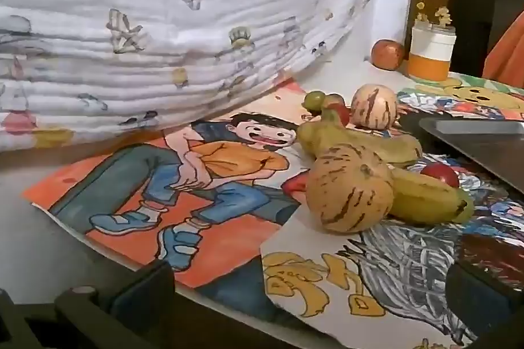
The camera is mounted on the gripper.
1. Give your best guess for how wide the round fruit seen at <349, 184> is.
5.0 cm
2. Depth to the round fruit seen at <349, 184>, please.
23.2 cm
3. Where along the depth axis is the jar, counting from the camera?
71.6 cm
